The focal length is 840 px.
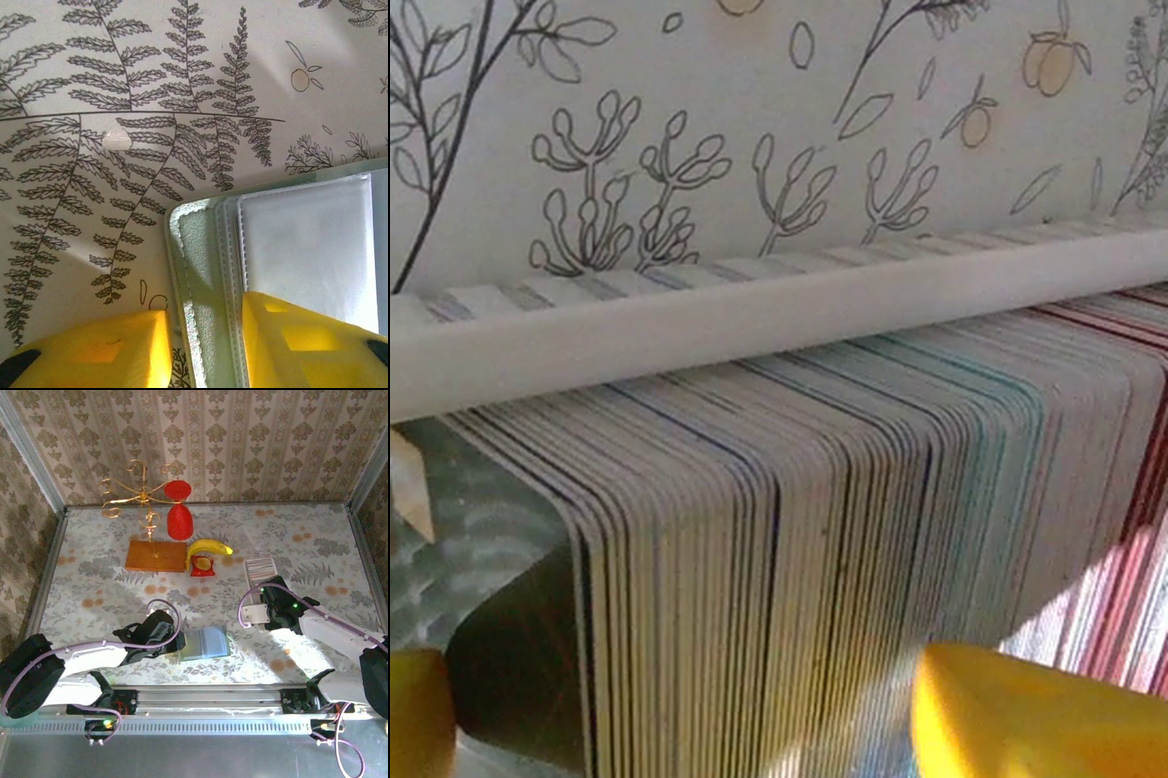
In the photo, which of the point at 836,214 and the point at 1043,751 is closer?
the point at 1043,751

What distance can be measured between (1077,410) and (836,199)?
0.06 m

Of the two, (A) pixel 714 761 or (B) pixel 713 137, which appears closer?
(A) pixel 714 761

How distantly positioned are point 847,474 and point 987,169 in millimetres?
98

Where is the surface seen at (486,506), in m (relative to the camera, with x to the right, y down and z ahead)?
(-0.025, 0.010, 0.069)

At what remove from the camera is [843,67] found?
0.13m

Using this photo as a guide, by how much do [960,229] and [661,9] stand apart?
0.07m

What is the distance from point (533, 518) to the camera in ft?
0.21

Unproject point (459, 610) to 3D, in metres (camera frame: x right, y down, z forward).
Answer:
(-0.033, 0.023, 0.082)

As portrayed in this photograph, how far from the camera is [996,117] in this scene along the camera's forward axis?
0.15m

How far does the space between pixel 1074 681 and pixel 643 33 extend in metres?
0.09

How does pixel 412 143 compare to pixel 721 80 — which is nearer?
pixel 412 143

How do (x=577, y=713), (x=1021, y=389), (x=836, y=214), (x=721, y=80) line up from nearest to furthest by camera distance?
(x=577, y=713)
(x=1021, y=389)
(x=721, y=80)
(x=836, y=214)

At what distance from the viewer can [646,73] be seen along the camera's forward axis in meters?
0.11

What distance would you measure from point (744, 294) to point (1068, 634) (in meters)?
0.07

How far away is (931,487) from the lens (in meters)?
0.08

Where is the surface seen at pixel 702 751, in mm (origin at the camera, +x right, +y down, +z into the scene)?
(-7, 34, 78)

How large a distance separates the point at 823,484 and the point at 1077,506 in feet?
0.14

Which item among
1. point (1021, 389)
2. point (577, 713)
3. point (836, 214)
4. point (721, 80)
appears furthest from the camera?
point (836, 214)

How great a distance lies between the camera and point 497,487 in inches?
2.62

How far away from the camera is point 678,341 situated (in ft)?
0.25

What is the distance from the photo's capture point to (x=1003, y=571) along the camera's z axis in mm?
96

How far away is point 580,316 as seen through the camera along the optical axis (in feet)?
0.23
